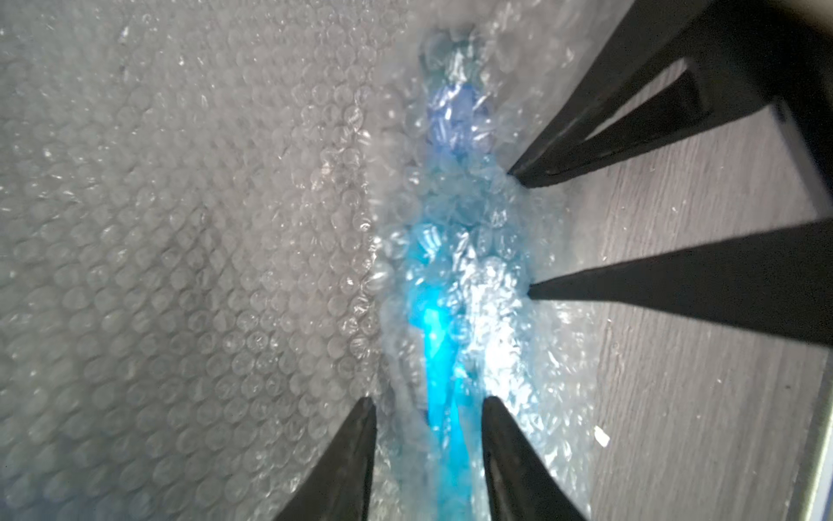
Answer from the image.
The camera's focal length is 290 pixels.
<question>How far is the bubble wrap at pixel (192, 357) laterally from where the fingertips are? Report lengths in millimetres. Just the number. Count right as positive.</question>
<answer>-109</answer>
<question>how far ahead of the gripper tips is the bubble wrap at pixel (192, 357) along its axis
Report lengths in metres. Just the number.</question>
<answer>0.040</answer>
